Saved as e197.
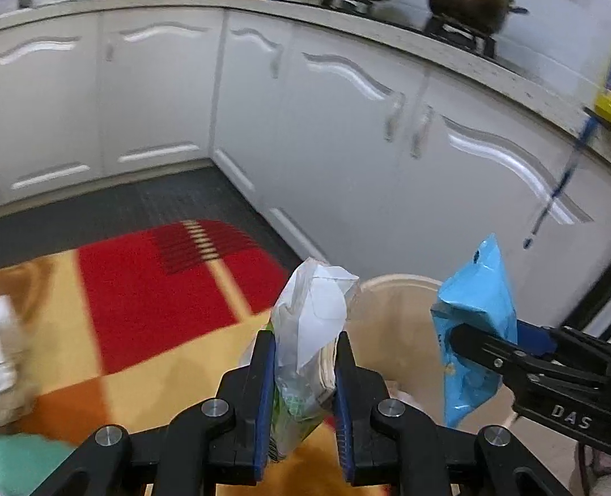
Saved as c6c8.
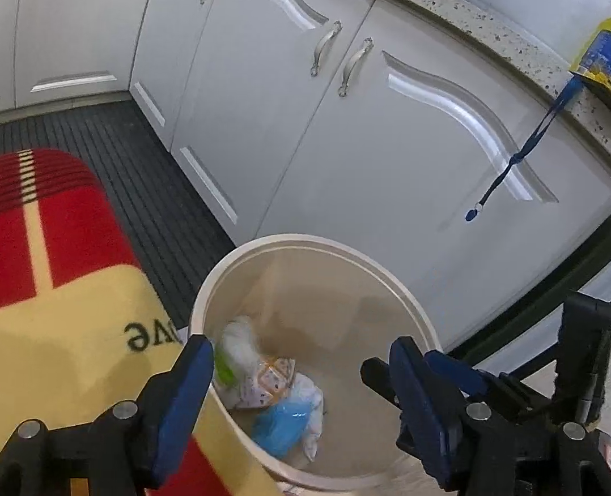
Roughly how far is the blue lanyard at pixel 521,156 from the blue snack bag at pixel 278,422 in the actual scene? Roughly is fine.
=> 16 inches
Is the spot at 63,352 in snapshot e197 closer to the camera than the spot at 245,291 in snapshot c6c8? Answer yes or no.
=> yes
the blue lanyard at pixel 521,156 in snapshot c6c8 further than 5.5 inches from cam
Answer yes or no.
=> yes
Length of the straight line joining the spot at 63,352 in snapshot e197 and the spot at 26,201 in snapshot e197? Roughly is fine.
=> 48 inches
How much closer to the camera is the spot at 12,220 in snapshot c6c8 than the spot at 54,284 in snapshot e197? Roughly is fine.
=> 4 inches
